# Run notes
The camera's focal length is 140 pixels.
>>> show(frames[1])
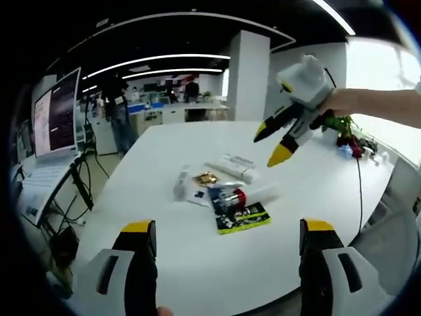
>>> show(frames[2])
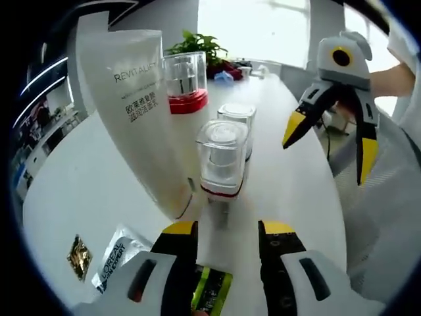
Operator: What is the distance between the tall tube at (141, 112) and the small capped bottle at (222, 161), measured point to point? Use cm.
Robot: 5.3cm
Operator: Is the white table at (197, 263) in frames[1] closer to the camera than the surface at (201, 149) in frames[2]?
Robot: nope
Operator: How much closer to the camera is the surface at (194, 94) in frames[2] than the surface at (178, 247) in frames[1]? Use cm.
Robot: 10.7cm
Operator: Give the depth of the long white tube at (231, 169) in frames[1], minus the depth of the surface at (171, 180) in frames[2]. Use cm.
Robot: 32.5cm
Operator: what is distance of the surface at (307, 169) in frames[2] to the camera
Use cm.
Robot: 22.1cm
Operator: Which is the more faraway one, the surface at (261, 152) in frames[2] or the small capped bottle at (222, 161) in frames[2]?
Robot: the surface at (261, 152) in frames[2]
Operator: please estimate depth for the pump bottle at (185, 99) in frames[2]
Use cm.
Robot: 9.8cm
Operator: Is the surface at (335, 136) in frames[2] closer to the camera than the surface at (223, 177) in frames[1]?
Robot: nope
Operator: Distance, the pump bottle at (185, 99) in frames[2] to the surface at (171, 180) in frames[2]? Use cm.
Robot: 6.5cm
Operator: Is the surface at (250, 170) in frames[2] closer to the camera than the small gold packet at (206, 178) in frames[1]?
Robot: yep
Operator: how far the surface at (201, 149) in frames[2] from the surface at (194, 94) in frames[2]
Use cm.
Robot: 5.4cm
